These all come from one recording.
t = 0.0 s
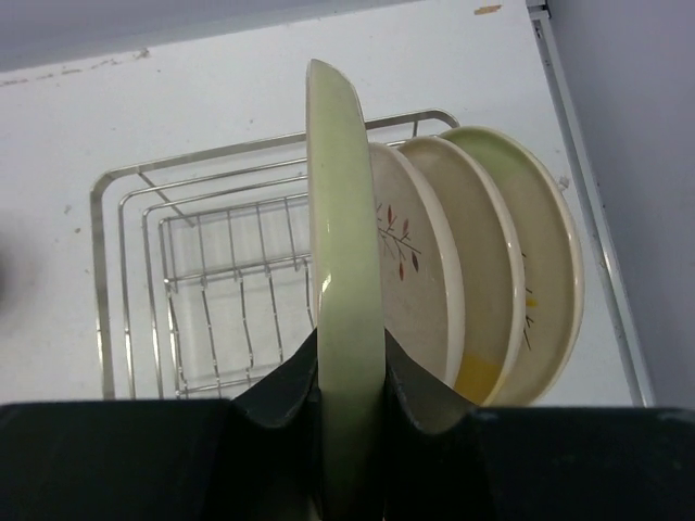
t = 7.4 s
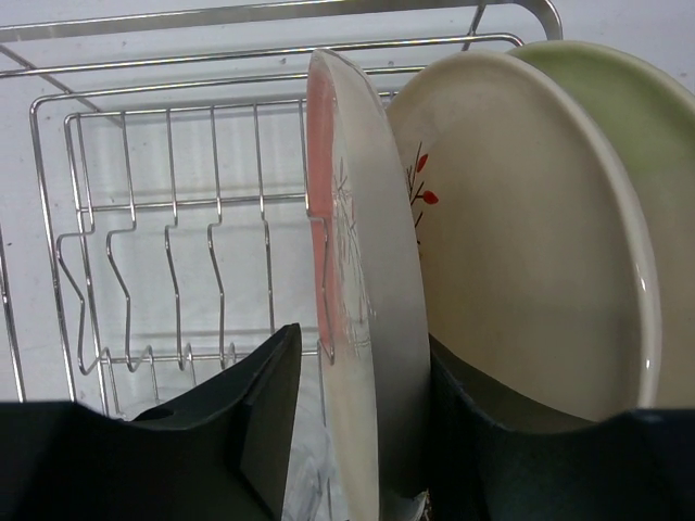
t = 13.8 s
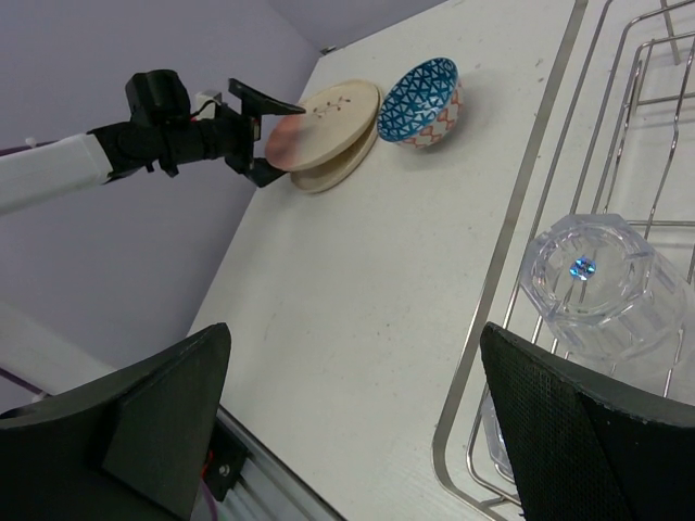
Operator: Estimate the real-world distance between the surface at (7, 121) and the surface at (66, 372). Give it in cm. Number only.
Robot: 42.1
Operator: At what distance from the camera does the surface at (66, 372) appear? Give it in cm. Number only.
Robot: 74.5
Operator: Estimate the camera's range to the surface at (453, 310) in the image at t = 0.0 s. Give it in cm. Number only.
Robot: 22.3
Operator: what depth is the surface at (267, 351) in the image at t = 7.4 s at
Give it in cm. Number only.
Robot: 11.5
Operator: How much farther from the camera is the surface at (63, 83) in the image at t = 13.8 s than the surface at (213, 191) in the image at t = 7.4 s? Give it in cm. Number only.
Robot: 35.8
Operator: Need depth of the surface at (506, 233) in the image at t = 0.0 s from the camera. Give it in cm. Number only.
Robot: 22.8
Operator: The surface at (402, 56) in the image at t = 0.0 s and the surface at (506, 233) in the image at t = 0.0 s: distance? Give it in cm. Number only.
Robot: 33.3
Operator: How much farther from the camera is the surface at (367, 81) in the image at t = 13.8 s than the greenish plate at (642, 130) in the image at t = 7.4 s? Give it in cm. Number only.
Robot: 50.5
